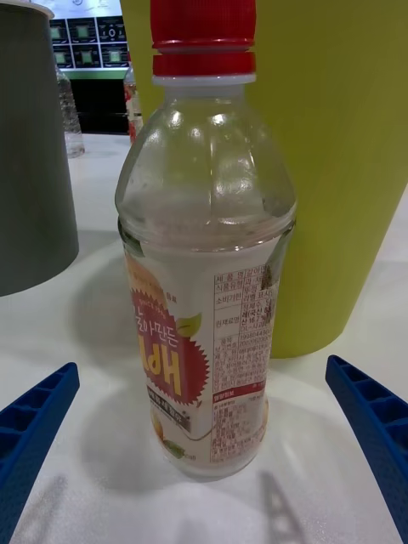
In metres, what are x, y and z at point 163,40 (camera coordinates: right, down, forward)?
(-0.010, -0.066, 0.092)

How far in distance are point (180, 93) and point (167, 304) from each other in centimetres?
6.8

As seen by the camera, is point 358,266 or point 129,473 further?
point 358,266

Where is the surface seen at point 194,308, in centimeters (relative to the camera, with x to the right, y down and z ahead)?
(-0.2, 1.1, 11.5)

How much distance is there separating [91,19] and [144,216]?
524.2cm

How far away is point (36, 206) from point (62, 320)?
10.8 cm

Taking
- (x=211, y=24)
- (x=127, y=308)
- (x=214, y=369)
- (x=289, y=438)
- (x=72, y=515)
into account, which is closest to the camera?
(x=211, y=24)

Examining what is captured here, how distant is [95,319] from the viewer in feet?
0.957

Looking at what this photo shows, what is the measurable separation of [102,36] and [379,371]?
5.159m

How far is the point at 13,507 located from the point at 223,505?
11.5 centimetres

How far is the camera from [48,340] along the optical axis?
0.271 meters

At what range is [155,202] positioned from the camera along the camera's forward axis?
103mm

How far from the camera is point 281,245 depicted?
11.7 cm

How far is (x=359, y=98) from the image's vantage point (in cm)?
14.1

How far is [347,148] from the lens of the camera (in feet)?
0.507

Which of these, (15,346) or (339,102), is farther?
(15,346)

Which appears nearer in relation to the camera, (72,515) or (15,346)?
(72,515)

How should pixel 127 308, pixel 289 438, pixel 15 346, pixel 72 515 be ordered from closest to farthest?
1. pixel 72 515
2. pixel 289 438
3. pixel 15 346
4. pixel 127 308

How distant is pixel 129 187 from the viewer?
110 millimetres

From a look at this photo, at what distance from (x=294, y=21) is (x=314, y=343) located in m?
0.197

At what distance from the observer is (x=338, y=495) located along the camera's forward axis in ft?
0.558

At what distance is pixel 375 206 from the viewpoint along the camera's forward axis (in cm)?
18.4

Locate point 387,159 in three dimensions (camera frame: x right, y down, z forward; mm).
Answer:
(94, -58, 166)
